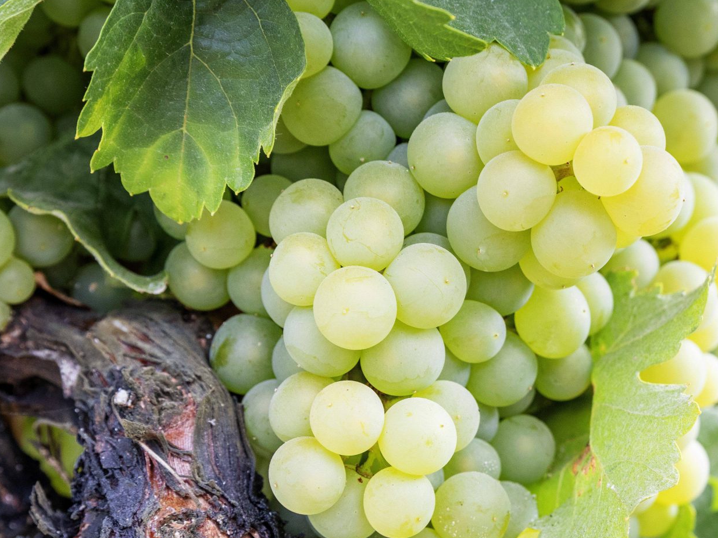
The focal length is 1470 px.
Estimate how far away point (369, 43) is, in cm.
28.7
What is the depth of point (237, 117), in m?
0.279
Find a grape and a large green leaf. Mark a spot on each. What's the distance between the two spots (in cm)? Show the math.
Grape: at (648, 196), depth ≈ 27.4 cm
Large green leaf: at (620, 424), depth ≈ 28.3 cm
Gap across the image ≈ 4.3 cm
Depth gap = 28.3 − 27.4 = 0.9 cm
Straight-line distance = √(gap across the image² + depth gap²) = √(4.3² + 0.9²) = 4.4 cm
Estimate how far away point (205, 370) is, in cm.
29.5
